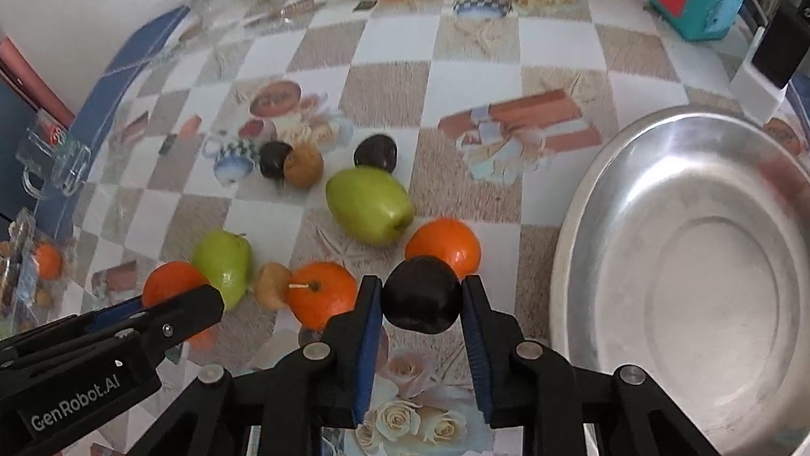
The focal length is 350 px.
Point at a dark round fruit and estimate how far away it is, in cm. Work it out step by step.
Position in the image: (420, 296)
Edge pixels: (414, 331), (430, 256)
Apparent span = √((430 − 414)² + (331 − 256)²) = 77 px
True span ≈ 2.7 cm
Distance from the camera = focal length × true span ÷ apparent span = 350 × 2.7 ÷ 77 = 12.3 cm
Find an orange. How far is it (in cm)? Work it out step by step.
Position in the image: (448, 240)
Edge pixels: (415, 232), (481, 258)
Apparent span = √((481 − 415)² + (258 − 232)²) = 71 px
True span ≈ 3.3 cm
Distance from the camera = focal length × true span ÷ apparent span = 350 × 3.3 ÷ 71 = 16.3 cm
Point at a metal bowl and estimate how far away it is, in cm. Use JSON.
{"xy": [700, 268], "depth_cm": 14.9}
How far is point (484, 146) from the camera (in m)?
0.209
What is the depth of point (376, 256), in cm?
19.3
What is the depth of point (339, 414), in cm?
6.5
